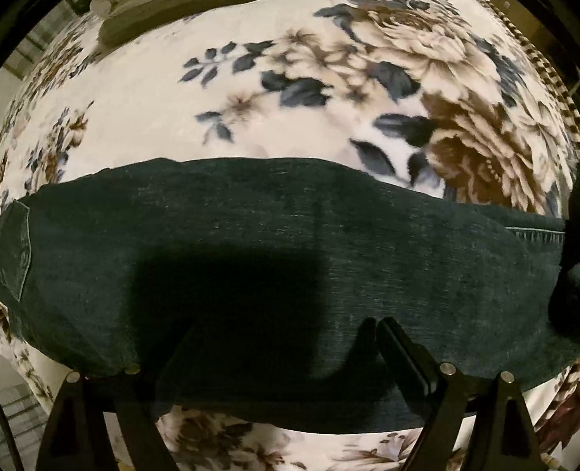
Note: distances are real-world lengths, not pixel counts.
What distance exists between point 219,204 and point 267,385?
0.356 ft

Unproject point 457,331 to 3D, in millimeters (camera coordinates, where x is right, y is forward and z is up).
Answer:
(110, 118, -60)

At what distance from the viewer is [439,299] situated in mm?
122

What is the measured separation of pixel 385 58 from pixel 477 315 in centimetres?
22.1

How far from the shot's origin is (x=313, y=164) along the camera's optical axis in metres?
0.13

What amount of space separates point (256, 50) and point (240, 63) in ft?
0.07

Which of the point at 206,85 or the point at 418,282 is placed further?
the point at 206,85

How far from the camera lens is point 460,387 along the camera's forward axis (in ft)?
0.17

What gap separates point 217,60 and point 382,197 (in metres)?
0.18

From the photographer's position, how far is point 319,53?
0.527 feet

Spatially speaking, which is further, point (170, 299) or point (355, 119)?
point (355, 119)

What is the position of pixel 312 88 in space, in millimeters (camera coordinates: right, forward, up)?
(16, 153, 110)

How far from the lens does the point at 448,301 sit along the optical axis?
0.398ft

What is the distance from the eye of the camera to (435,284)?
0.12m

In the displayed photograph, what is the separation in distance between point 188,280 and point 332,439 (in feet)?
0.59

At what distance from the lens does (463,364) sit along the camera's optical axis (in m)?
0.11

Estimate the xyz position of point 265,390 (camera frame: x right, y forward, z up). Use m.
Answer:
(-0.014, 0.118, -0.091)

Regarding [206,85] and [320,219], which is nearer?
[320,219]

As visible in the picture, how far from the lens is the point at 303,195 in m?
0.13

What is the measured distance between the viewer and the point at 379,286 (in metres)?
0.12
